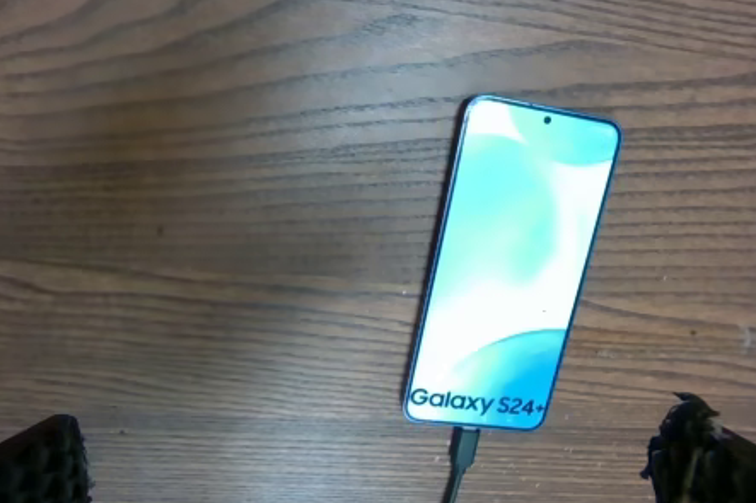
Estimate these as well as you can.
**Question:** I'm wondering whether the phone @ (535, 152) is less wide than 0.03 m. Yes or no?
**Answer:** no

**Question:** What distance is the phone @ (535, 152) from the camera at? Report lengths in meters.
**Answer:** 0.247 m

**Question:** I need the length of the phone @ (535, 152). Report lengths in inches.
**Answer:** 6.2 in

